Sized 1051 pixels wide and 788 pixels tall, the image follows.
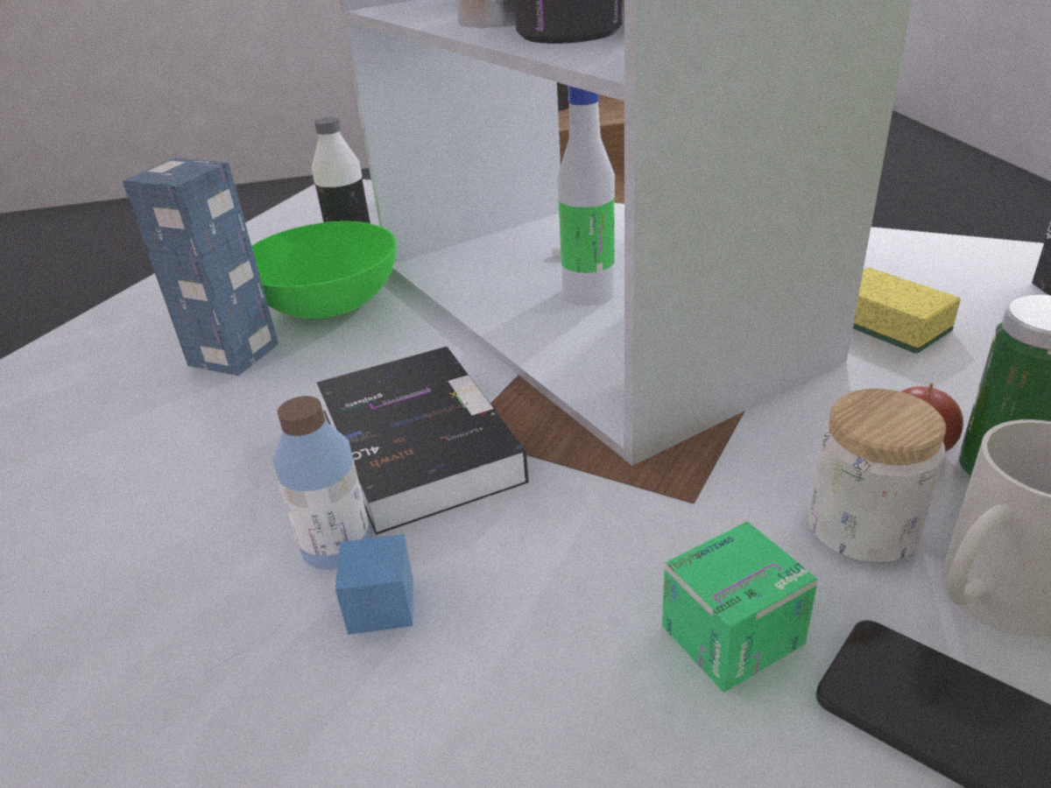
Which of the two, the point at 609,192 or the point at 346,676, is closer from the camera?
the point at 346,676

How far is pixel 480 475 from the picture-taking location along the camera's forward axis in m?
0.65

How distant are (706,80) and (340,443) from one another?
0.35 m

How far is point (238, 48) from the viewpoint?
3.75 meters

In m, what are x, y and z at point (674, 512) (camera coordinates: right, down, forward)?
(0.117, 0.093, 0.631)

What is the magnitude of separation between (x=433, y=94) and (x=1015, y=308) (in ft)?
2.19

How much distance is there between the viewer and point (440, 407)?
0.71m

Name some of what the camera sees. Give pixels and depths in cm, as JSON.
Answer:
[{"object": "mug", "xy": [1016, 538], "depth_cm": 48.1}]

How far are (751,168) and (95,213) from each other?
4.01 m

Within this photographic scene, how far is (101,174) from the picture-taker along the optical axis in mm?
3943

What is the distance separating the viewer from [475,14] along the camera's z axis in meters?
0.72

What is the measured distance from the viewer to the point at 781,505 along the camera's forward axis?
62.9 centimetres

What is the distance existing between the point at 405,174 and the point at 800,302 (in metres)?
0.51

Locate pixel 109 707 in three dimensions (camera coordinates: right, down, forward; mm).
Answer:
(-267, 201, 517)

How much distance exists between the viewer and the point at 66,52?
143.25 inches

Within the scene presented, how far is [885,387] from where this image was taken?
2.466ft

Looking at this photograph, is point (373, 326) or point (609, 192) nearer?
point (609, 192)

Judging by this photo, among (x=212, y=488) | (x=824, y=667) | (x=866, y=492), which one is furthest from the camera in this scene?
(x=212, y=488)
